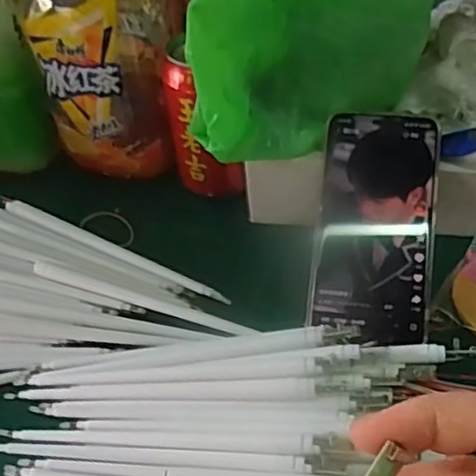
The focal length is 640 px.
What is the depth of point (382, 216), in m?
0.418
